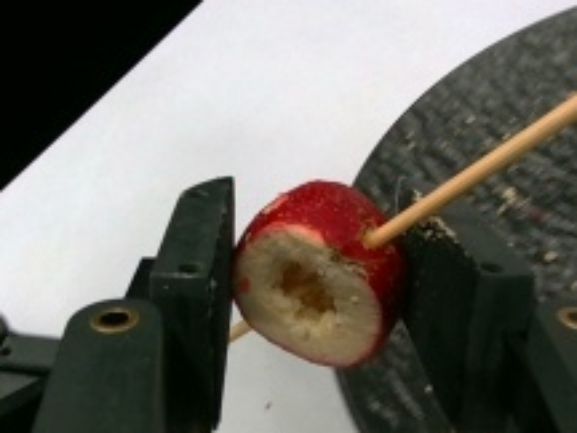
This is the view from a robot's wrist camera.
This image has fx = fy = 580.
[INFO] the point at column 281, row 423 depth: 21.2 cm
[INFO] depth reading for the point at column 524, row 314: 7.1 cm
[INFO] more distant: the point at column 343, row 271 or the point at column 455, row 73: the point at column 455, row 73
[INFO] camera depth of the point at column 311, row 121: 30.7 cm
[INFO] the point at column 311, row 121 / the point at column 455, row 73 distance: 9.1 cm
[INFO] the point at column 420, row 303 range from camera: 8.8 cm
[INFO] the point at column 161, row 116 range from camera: 39.7 cm
